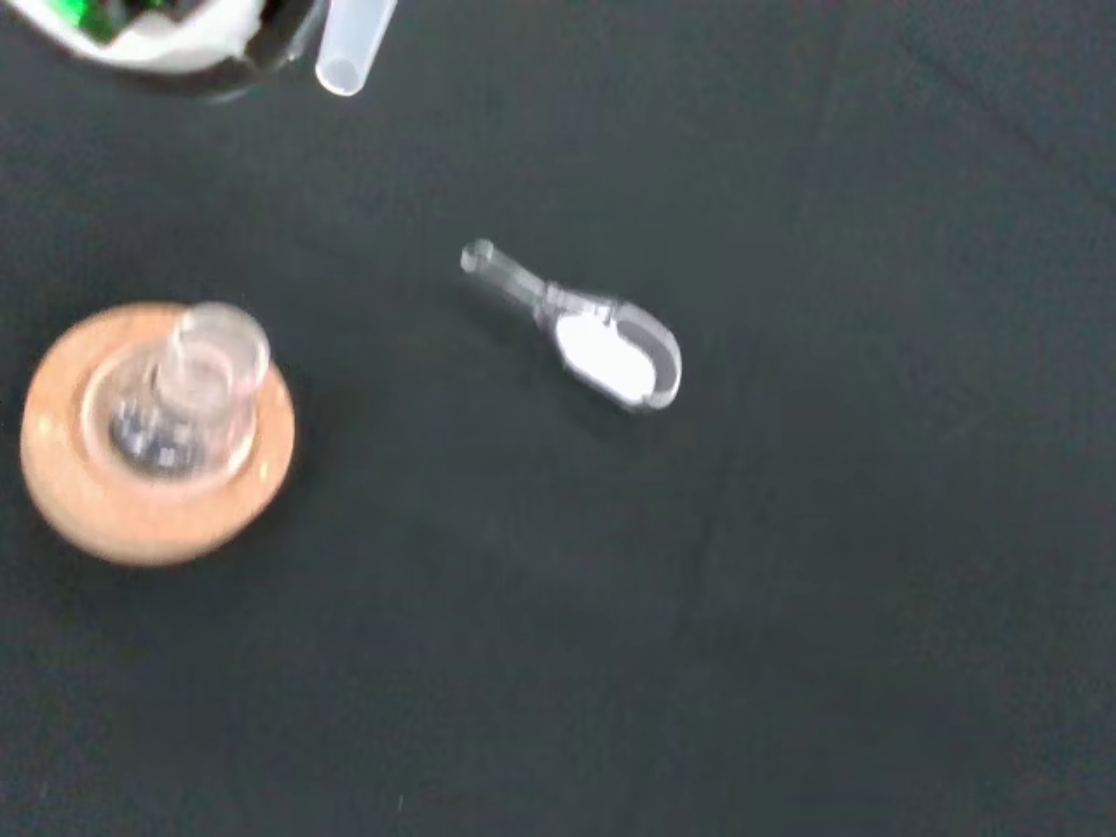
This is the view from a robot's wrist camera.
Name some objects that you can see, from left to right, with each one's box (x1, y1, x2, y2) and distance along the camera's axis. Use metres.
1. round wooden coaster: [21, 303, 295, 567], 0.318 m
2. glass flask: [80, 303, 270, 499], 0.310 m
3. clear spoon: [460, 239, 682, 412], 0.457 m
4. white powder: [555, 314, 656, 406], 0.452 m

